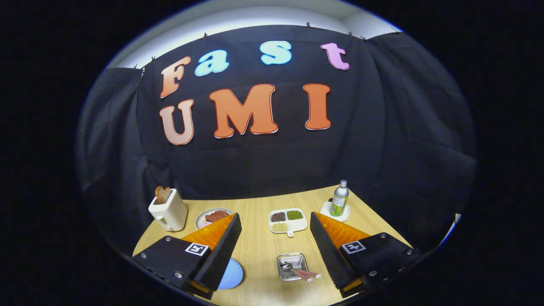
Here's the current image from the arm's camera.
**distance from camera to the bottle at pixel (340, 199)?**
17.4 inches

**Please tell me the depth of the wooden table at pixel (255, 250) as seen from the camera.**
14.7 inches

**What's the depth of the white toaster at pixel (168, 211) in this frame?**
15.7 inches

